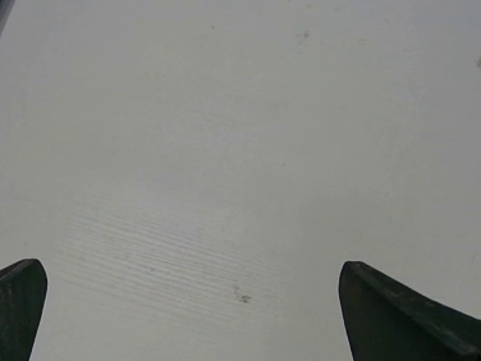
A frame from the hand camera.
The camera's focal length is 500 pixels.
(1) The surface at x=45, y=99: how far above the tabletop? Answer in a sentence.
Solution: It's 0.0 cm up.
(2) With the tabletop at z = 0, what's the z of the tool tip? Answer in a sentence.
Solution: I'd estimate 28.4 cm.
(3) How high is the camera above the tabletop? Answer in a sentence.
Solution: It's 43.3 cm up.
